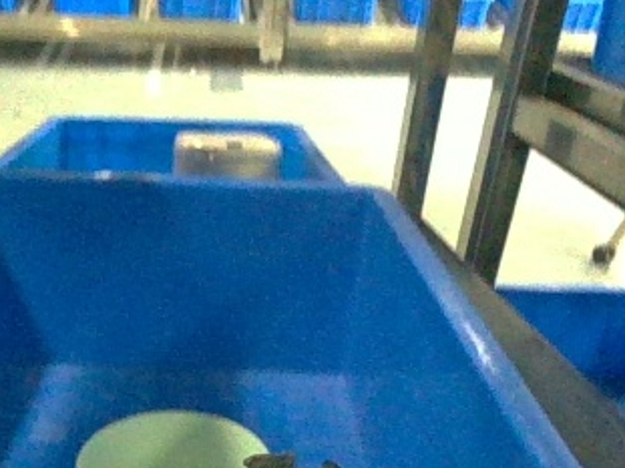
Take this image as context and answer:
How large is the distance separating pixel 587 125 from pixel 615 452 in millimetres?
391

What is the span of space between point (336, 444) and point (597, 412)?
196mm

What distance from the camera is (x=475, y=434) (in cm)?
37.2

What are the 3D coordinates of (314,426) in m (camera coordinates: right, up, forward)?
(0.002, -0.151, 0.622)

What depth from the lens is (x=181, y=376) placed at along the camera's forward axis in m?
0.675

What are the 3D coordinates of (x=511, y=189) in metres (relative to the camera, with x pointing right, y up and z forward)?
(0.251, 0.054, 1.065)

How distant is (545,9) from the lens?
0.956 metres

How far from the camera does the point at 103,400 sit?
62.6 cm

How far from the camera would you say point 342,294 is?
2.227ft

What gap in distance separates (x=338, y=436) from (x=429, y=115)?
54.6 cm

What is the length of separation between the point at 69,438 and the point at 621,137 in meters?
0.571

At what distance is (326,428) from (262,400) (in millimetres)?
62

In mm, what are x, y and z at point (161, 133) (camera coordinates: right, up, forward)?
(-195, 129, 1044)

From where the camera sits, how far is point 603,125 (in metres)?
0.884

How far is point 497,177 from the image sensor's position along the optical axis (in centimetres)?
105.4

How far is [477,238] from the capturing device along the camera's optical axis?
1.086 metres

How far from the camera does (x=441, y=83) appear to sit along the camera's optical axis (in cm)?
103.0
